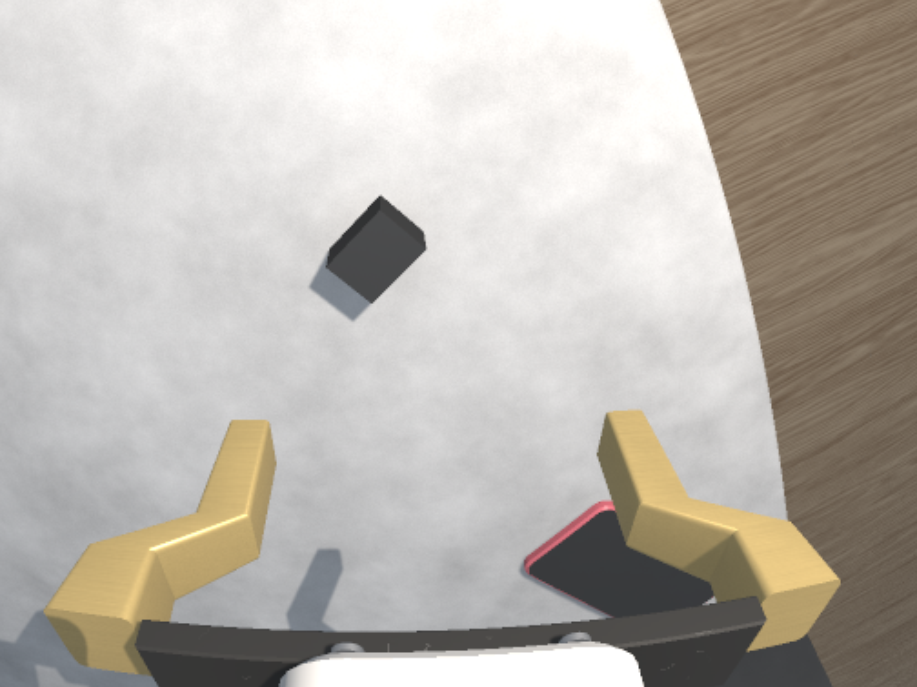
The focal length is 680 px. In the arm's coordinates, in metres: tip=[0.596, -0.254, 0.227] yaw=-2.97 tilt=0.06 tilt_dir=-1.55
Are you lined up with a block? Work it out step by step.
Block: at (375, 249)
Spot straight below the gripper: (411, 194)
Gap right in the picture ≈ -0.016 m
Gap up in the picture ≈ -0.018 m
Picture right, in the arm's axes = (cos(yaw), sin(yaw)) = (cos(-2.97), sin(-2.97)) = (-0.985, -0.171)
Picture up, in the arm's axes = (-sin(yaw), cos(yaw)) = (0.171, -0.985)
Move = gap right × picture right + gap up × picture up = -0.016 × (-0.985, -0.171) + (-0.018) × (0.171, -0.985) = (0.013, 0.020) m
New position = tip + move = (0.596, -0.254) + (0.013, 0.020) = (0.609, -0.234) m
Length of the move = √(0.013² + 0.020²) = 0.024 m
Lined up (within 0.02 m)? 0.024 ≥ 0.02, so no
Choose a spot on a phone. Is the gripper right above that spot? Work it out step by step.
Phone: at (612, 569)
Spot straight below the gripper: (411, 194)
Gap right in the picture ≈ 0.131 m
Gap up in the picture ≈ -0.256 m
Picture right, in the arm's axes = (cos(yaw), sin(yaw)) = (cos(-2.97), sin(-2.97)) = (-0.985, -0.171)
Picture up, in the arm's axes = (-sin(yaw), cos(yaw)) = (0.171, -0.985)
Move = gap right × picture right + gap up × picture up = 0.131 × (-0.985, -0.171) + (-0.256) × (0.171, -0.985) = (-0.173, 0.230) m
New position = tip + move = (0.596, -0.254) + (-0.173, 0.230) = (0.423, -0.024) m
Length of the move = √((-0.173)² + 0.230²) = 0.288 m
Lined up (within 0.02 m)? 0.288 ≥ 0.02, so no
